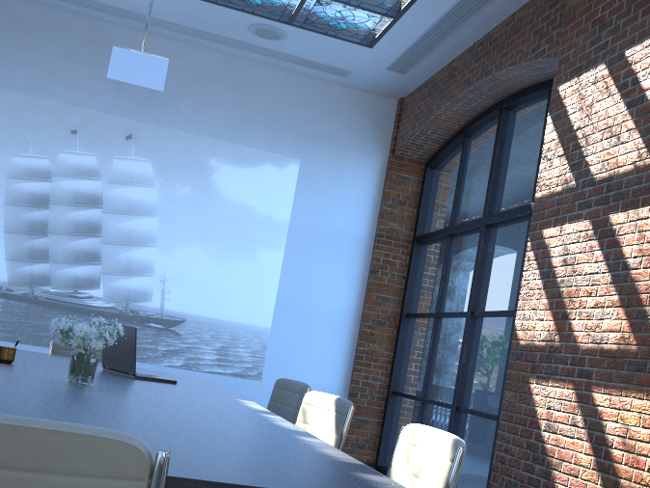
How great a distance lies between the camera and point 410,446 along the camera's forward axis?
2.92 metres

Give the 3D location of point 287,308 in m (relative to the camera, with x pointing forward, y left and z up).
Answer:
(8.94, 0.39, -0.67)

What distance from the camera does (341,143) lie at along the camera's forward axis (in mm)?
9241

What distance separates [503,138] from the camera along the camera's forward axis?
7.56 meters

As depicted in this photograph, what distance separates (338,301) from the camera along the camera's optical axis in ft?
29.8

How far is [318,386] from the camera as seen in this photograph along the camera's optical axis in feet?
29.3

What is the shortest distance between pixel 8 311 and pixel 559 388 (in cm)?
560

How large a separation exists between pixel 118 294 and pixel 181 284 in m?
0.62

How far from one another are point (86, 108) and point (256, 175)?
1.76 meters

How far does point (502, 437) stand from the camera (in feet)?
17.5

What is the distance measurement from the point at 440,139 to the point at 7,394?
6.58 m

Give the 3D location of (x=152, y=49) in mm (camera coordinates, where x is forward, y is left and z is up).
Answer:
(8859, 1711, 1931)

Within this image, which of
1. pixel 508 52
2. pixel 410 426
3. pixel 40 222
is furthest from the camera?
pixel 40 222

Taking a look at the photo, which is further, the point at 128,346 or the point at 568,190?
the point at 568,190

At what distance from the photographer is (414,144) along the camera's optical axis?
29.4 feet

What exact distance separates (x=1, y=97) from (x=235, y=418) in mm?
6204

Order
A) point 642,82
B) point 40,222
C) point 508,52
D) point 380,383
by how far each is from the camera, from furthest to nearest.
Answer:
1. point 380,383
2. point 40,222
3. point 508,52
4. point 642,82

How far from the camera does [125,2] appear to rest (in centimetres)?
816

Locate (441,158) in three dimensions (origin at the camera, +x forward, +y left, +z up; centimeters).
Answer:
(901, -122, 89)

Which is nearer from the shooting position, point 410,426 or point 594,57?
point 410,426

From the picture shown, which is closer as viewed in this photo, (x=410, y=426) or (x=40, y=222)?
(x=410, y=426)

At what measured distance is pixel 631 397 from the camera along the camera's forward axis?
411 centimetres

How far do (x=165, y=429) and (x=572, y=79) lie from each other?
394 centimetres
